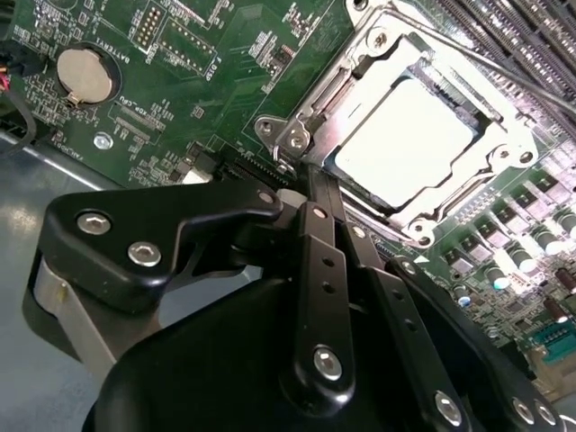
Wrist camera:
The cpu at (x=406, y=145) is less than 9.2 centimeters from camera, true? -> nope
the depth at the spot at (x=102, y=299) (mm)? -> Somewhere near 70 millimeters.
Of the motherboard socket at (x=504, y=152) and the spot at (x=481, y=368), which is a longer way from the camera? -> The motherboard socket at (x=504, y=152) is further away.
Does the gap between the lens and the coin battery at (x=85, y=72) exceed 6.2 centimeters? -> yep
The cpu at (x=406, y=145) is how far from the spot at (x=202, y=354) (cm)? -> I get 11.1 centimeters.
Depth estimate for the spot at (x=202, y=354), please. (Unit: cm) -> Roughly 6.3 centimeters from the viewpoint.
